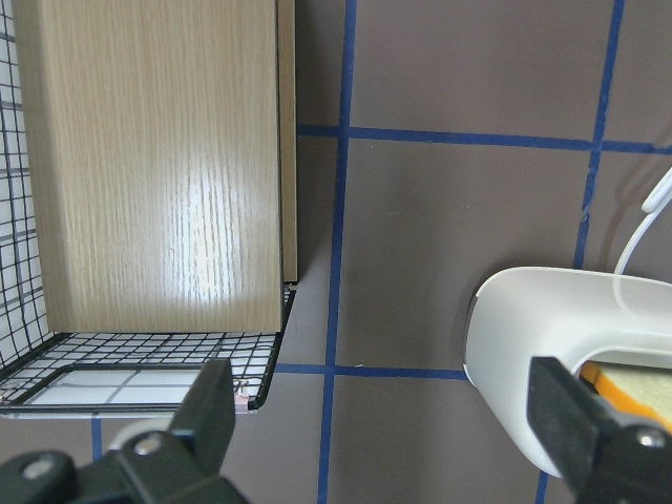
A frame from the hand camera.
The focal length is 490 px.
Q: Give me the depth of pixel <435, 468>. [inches] Number only.
A: 20
Q: What's the camera's distance to pixel <150, 238> (inches)? Number only.
A: 14
Q: Between pixel <98, 240> and pixel <450, 113>, what's closest to the camera?
A: pixel <98, 240>
